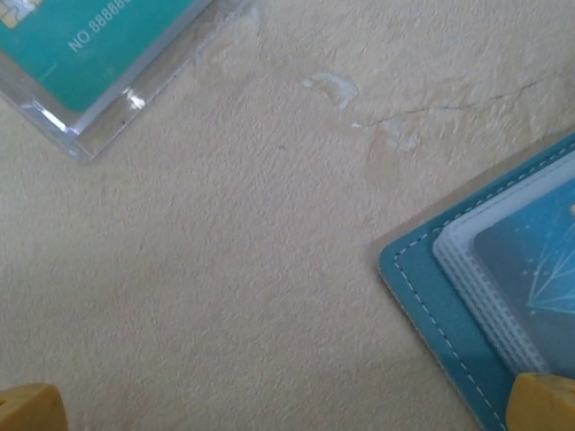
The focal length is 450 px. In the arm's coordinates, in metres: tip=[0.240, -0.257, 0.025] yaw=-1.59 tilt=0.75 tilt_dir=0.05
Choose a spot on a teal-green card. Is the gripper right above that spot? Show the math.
Teal-green card: at (82, 25)
Going straight down, the gripper lands at: (284, 395)
Gap right in the picture ≈ -0.050 m
Gap up in the picture ≈ 0.087 m
Picture right, in the arm's axes = (cos(yaw), sin(yaw)) = (cos(-1.59), sin(-1.59)) = (-0.019, -1.000)
Picture up, in the arm's axes = (-sin(yaw), cos(yaw)) = (1.000, -0.019)
Move = gap right × picture right + gap up × picture up = -0.050 × (-0.019, -1.000) + 0.087 × (1.000, -0.019) = (0.088, 0.048) m
New position = tip + move = (0.240, -0.257) + (0.088, 0.048) = (0.328, -0.209) m
Length of the move = √(0.088² + 0.048²) = 0.100 m
Lined up (within 0.02 m)? 0.100 ≥ 0.02, so no
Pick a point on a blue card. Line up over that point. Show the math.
Blue card: at (566, 258)
Going straight down, the gripper lands at: (284, 395)
Gap right in the picture ≈ 0.060 m
Gap up in the picture ≈ 0.028 m
Picture right, in the arm's axes = (cos(yaw), sin(yaw)) = (cos(-1.59), sin(-1.59)) = (-0.019, -1.000)
Picture up, in the arm's axes = (-sin(yaw), cos(yaw)) = (1.000, -0.019)
Move = gap right × picture right + gap up × picture up = 0.060 × (-0.019, -1.000) + 0.028 × (1.000, -0.019) = (0.027, -0.061) m
New position = tip + move = (0.240, -0.257) + (0.027, -0.061) = (0.267, -0.318) m
Length of the move = √(0.027² + (-0.061)²) = 0.067 m
Lined up to begin with (within 0.02 m)? 0.067 ≥ 0.02, so no
